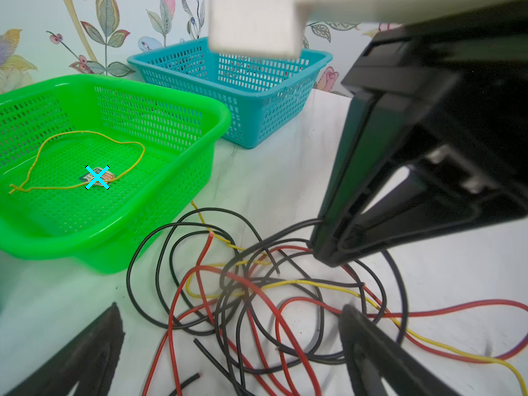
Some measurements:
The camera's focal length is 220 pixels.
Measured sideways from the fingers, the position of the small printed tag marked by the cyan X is 0.21m left.
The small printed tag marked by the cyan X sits 0.34m from the camera.
